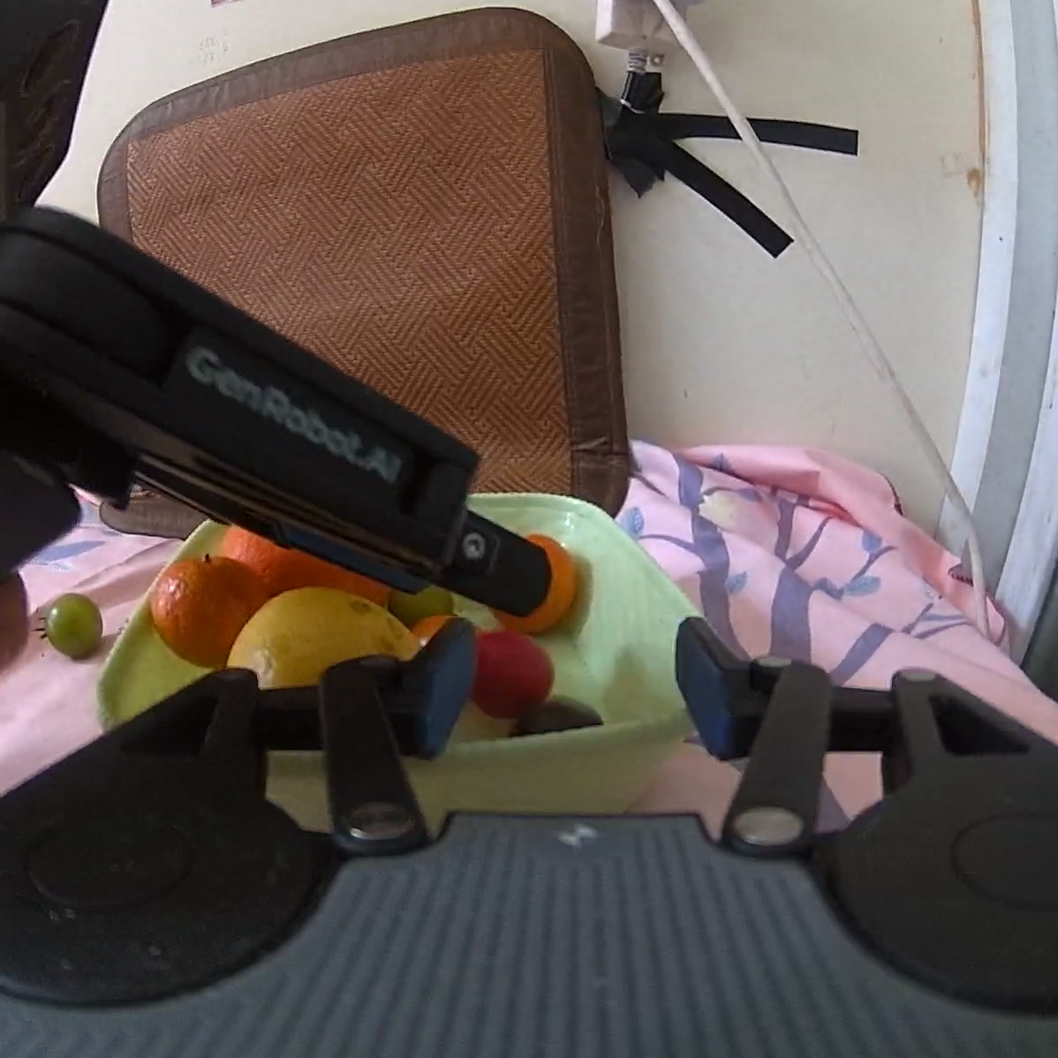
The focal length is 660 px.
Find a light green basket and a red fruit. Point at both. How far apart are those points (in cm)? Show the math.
Light green basket: at (613, 653), depth ~ 23.6 cm
Red fruit: at (515, 668), depth ~ 20.1 cm
Offset across the image ~ 3.3 cm
Depth offset = 23.6 - 20.1 = 3.5 cm
Distance = sqrt(offset across the image**2 + depth offset**2) = sqrt(3.3**2 + 3.5**2) = 4.8 cm
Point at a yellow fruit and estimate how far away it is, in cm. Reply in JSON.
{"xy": [299, 633], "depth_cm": 15.6}
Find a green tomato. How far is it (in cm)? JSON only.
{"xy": [73, 617], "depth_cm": 21.8}
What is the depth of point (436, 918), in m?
0.04
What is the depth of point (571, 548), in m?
0.28
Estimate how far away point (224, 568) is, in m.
0.18
